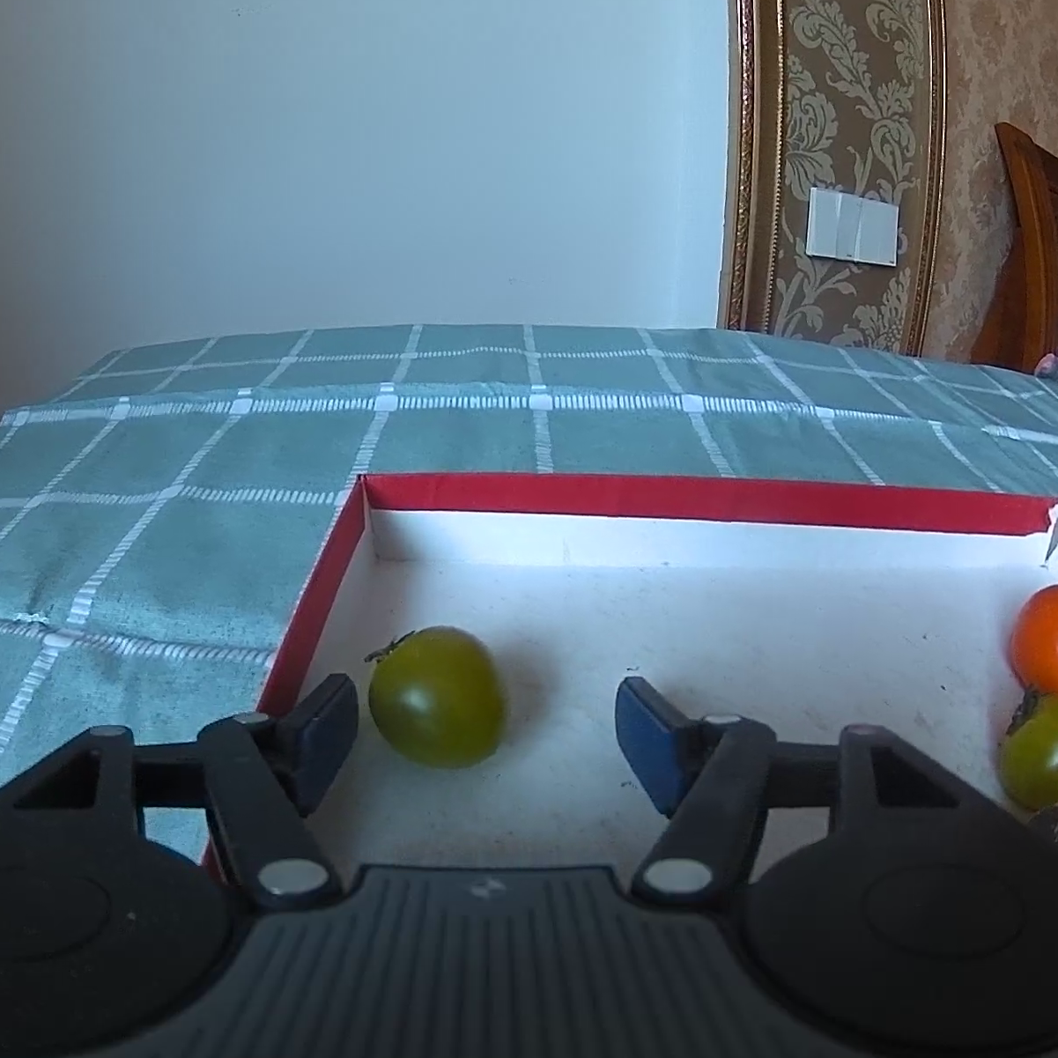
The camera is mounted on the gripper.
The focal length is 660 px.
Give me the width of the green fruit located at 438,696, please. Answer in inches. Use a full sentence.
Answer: To fit around the green fruit located at 438,696, the fingers should spread 1.3in.
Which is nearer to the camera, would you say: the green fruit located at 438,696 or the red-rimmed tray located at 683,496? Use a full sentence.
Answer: In this photo, of the green fruit located at 438,696 and the red-rimmed tray located at 683,496, the one closer to the camera is the green fruit.
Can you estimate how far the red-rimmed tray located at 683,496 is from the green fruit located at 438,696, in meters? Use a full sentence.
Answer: The Euclidean distance from the green fruit located at 438,696 to the red-rimmed tray located at 683,496 measures 0.124m.
